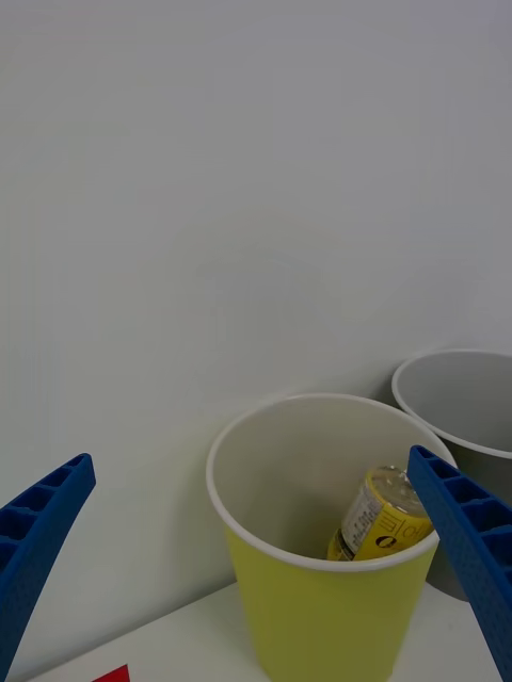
depth of point column 200, row 326 Answer: About 37.5 centimeters from the camera.
How far apart, point to point, are the light green bin at column 320, row 609 and point column 98, row 227? Answer: Best guess: 32.2 centimeters.
Please report the distance between the lens and the light green bin at column 320, row 609. Answer: About 29.7 centimeters from the camera.
closest to cam between point column 477, row 31 and point column 98, row 227? Answer: point column 98, row 227
quick q: point column 396, row 321 farther from cam than point column 157, row 225? Answer: yep
